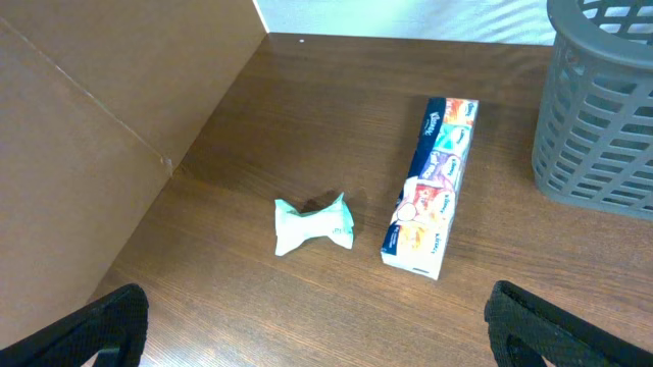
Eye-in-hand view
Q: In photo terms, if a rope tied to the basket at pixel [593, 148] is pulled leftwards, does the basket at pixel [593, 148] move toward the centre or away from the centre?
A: toward the centre
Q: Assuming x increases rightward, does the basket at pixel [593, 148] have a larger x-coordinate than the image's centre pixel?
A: yes
